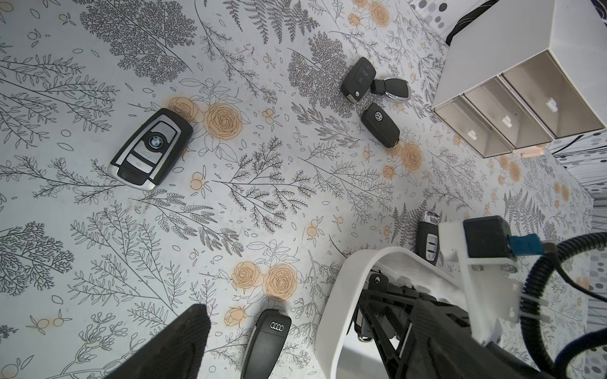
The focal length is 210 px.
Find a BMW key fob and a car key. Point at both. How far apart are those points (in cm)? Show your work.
BMW key fob: at (140, 166), depth: about 19.2 cm
Car key: at (357, 82), depth: about 29.1 cm
Gap across the image: about 24.9 cm
Depth gap = 29.1 - 19.2 = 9.9 cm
Total distance = sqrt(gap across the image^2 + depth gap^2) = sqrt(24.9^2 + 9.9^2) = 26.8 cm
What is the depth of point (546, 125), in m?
0.311
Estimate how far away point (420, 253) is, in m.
0.314
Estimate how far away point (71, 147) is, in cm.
18.7
